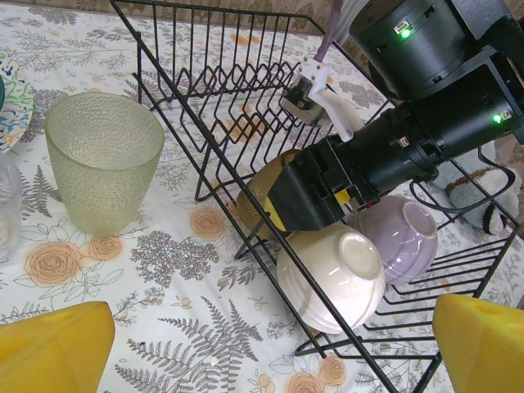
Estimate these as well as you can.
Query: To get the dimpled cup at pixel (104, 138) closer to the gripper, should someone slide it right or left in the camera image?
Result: right
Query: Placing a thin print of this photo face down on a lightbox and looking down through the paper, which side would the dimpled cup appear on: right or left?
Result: right
